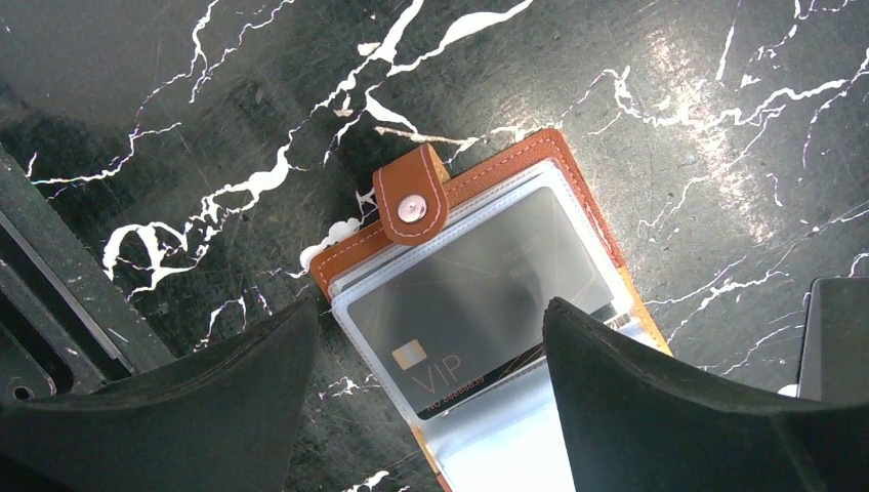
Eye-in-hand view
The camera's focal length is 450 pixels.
Query: Please tell me how long the black credit card @ (448, 322) is.
A: 28 millimeters
B: 16 millimeters
C: 48 millimeters
D: 84 millimeters
Result: D
Query: How wide should I open the fingers to get around the black credit card @ (448, 322)?
A: 90 millimeters
B: 32 millimeters
C: 153 millimeters
D: 53 millimeters
Result: D
Query: How far does the camera sit from the card holder?
A: 336 millimeters
B: 156 millimeters
Result: B
